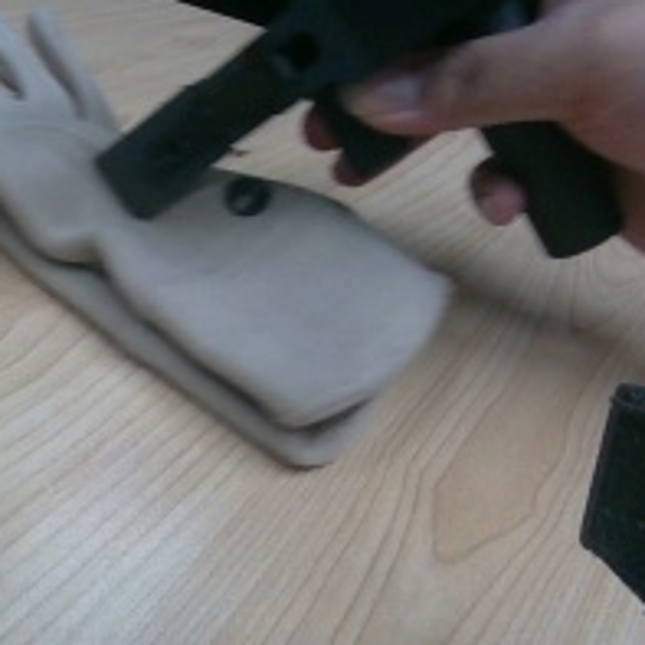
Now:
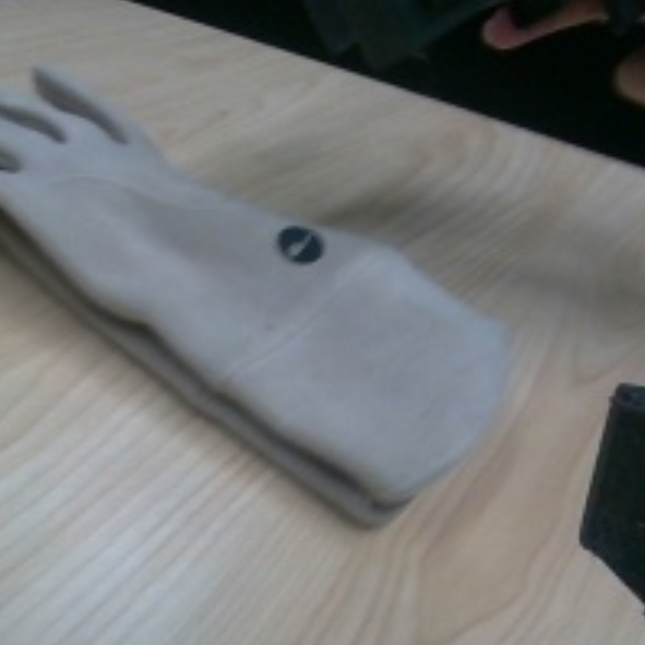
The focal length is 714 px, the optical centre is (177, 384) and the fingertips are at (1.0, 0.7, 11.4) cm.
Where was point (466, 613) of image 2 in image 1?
[482, 530]
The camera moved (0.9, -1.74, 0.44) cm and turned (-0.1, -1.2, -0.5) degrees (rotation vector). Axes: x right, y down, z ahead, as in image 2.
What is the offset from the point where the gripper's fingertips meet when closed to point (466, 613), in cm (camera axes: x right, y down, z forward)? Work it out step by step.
In image 1: (482, 530)
Lens distortion: small
With the camera's turn undone = (482, 530) rotated by (0.1, 1.2, 0.5) degrees = (498, 533)
Shift in y = 533 − 613 = -80 px
Pixels from centre = 533 − 384 = 149 px
Depth = (focal length × move down − pixels from centre × move ahead) ÷ shift = (714 × (-1.74) − 149 × 0.44) ÷ (-80) = (-1242.36 − 65.56) ÷ (-80) = -1307.92 ÷ (-80) = 16.3 cm
Right of the camera = (x − centre x) × depth ÷ focal length = (466 − 177) × 16.3 ÷ 714 = 6.6 cm
Down from the camera = (y − centre y) × depth ÷ focal length = (613 − 384) × 16.3 ÷ 714 = 5.2 cm
From the fingertips = (right, down, depth) − fingertips = (6.6, 5.2, 16.3) − (1.0, 0.7, 11.4) = (5.6, 4.5, 4.9) cm
If I closed now, would that point be between the fingertips? no
